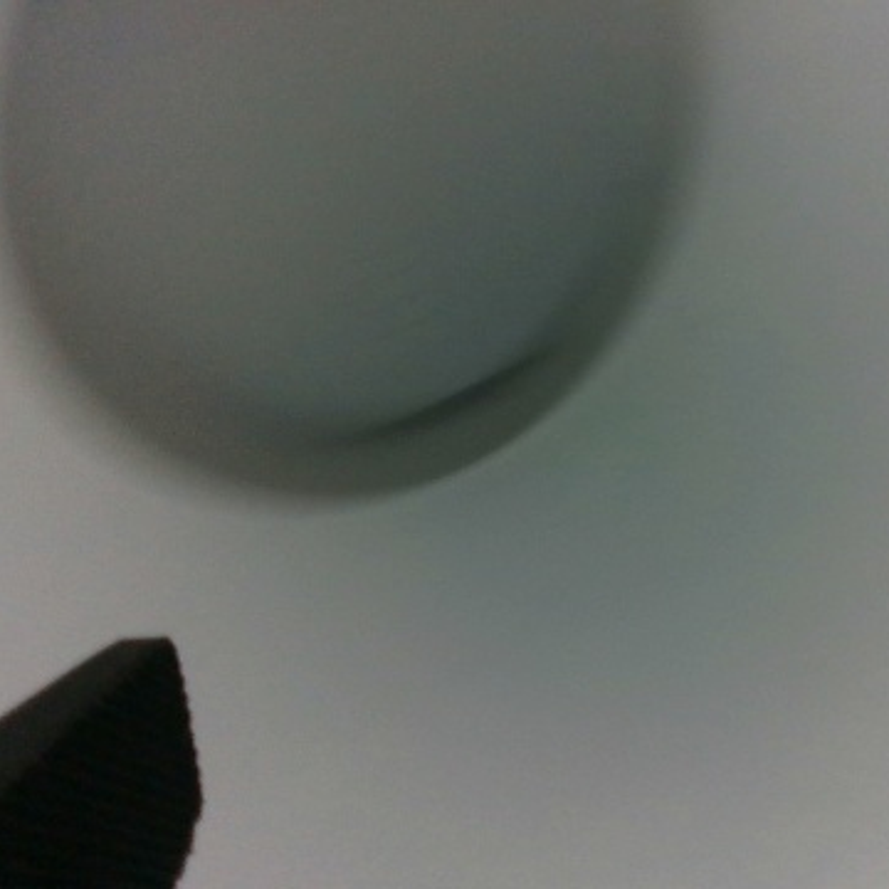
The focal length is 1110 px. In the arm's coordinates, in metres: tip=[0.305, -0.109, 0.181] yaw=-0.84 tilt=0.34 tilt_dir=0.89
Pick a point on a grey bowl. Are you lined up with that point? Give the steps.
Grey bowl: at (334, 235)
Where the gripper would land: (650, 560)
Gap right in the image ≈ -0.087 m
Gap up in the image ≈ 0.090 m
Image right, in the arm's axes = (cos(yaw), sin(yaw)) = (cos(-0.84), sin(-0.84)) = (0.667, -0.745)
Image up, in the arm's axes = (-sin(yaw), cos(yaw)) = (0.745, 0.667)
Move = gap right · image right + gap up · image up = -0.087 · (0.667, -0.745) + 0.090 · (0.745, 0.667) = (0.009, 0.125) m
Goal = tip + move = (0.305, -0.109) + (0.009, 0.125) = (0.314, 0.016) m
Length of the move = √(0.009² + 0.125²) = 0.125 m
Lined up (within 0.02 m)? 0.125 ≥ 0.02, so no
